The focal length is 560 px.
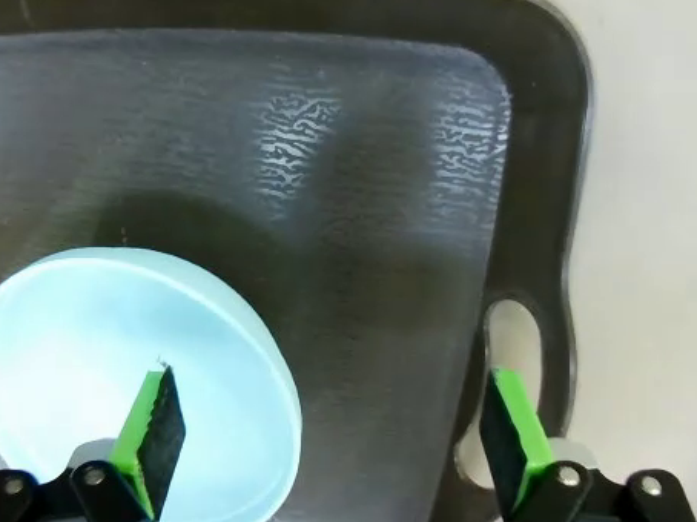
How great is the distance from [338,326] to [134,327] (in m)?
0.077

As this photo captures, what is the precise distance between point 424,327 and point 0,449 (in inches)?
6.37

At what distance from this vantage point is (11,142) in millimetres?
179

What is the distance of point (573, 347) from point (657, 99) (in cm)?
9.4

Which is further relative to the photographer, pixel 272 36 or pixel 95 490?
pixel 272 36

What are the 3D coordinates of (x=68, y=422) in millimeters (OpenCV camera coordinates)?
(-92, 54, 162)

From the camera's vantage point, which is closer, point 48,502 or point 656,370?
point 48,502

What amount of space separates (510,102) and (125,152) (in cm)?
13.2

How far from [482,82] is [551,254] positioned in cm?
6.0

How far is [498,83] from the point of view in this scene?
171mm

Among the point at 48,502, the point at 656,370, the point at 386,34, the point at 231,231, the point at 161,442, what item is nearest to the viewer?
the point at 48,502

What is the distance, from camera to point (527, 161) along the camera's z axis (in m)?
0.173

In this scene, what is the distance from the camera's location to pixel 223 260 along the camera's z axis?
195 mm

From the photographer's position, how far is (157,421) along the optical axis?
0.389 feet

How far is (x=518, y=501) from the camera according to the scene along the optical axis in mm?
103

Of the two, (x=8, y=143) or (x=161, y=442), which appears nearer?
(x=161, y=442)

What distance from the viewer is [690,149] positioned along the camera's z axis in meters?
0.180

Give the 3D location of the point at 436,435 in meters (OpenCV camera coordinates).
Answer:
(0.037, 0.072, 0.222)

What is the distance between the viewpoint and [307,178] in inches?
7.24

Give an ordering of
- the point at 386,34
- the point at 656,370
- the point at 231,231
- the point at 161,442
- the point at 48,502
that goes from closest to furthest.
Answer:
the point at 48,502 → the point at 161,442 → the point at 386,34 → the point at 231,231 → the point at 656,370

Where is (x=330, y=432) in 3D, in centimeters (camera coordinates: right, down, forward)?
(-0.7, 7.0, 22.2)

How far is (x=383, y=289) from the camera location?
198mm
